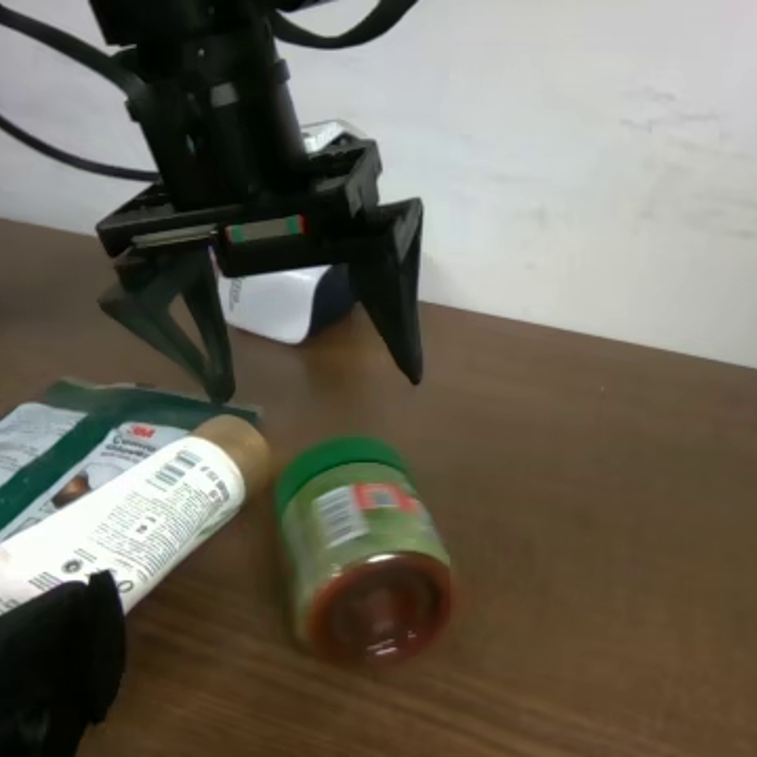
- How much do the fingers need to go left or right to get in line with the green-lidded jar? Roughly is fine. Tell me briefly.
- About 28 mm left.
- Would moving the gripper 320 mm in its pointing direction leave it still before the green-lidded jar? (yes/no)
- no
